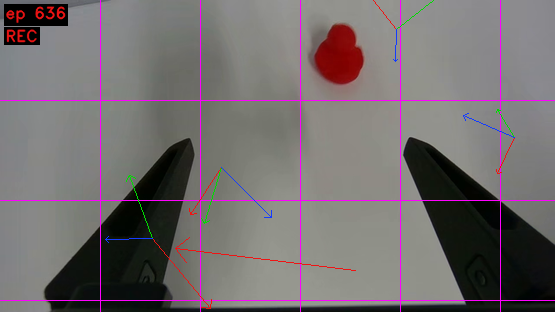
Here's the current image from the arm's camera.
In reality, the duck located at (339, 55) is 5 centimetres wide.
